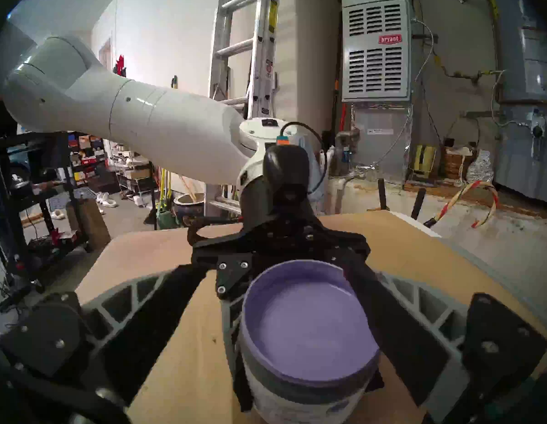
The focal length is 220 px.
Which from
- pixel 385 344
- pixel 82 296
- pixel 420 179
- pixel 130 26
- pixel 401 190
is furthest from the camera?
pixel 130 26

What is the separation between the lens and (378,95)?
1.059 meters

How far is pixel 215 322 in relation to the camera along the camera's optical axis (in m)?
0.190

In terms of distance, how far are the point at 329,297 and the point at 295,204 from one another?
7.5 cm

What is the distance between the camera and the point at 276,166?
0.496ft

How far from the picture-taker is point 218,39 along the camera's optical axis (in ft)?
4.008

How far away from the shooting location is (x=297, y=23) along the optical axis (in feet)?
3.785

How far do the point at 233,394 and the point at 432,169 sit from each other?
4.990ft

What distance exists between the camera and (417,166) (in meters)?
1.228

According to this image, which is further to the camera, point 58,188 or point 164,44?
point 164,44

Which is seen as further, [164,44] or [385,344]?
[164,44]

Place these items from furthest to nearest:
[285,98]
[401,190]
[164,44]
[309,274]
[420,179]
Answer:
[164,44] > [285,98] > [420,179] > [401,190] > [309,274]

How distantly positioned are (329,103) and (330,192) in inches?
28.53

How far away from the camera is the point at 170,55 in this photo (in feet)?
6.492

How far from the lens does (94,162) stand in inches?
138.22

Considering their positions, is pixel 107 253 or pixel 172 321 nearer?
pixel 172 321

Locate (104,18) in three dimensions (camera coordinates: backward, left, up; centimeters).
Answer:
(-267.7, 280.0, 318.6)

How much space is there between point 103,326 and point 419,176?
149.9 centimetres

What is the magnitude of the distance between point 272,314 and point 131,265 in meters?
0.234

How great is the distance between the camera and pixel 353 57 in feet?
3.494

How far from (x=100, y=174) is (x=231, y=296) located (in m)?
4.377

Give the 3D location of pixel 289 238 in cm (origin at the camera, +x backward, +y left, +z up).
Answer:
(-17.0, -1.2, -2.0)

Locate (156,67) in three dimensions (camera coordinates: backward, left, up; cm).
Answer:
(-217.1, 129.0, 158.7)
